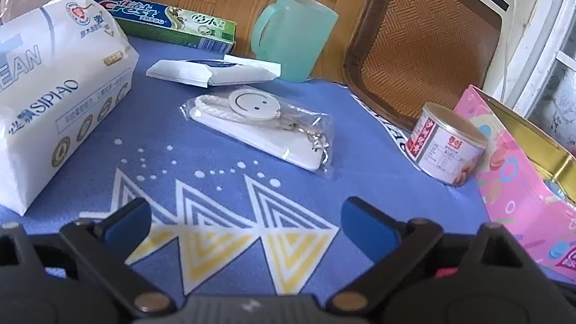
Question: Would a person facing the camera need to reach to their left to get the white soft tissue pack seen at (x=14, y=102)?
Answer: No.

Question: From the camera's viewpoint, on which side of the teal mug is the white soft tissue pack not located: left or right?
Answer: Right.

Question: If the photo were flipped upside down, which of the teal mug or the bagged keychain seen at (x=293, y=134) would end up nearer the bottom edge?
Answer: The teal mug.

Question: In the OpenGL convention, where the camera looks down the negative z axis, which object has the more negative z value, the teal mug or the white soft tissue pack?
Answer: The teal mug.

